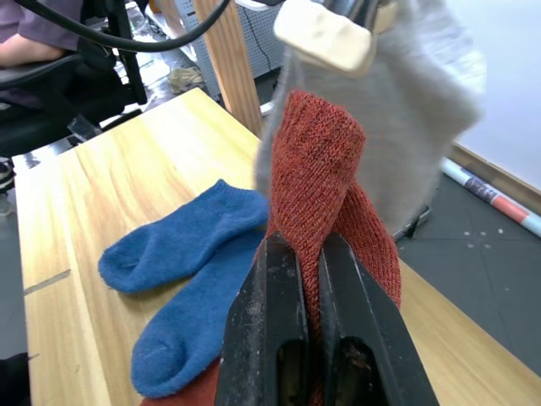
- farther from viewpoint the spot at pixel (43, 134) vs the rust-red sock at (316, 174): the spot at pixel (43, 134)
- farther from viewpoint the spot at pixel (232, 120) vs the spot at pixel (198, 325): the spot at pixel (232, 120)
- farther from viewpoint the spot at pixel (308, 174) vs the spot at pixel (188, 379): the spot at pixel (188, 379)
- depth reading for the spot at pixel (474, 337): 8.7 inches
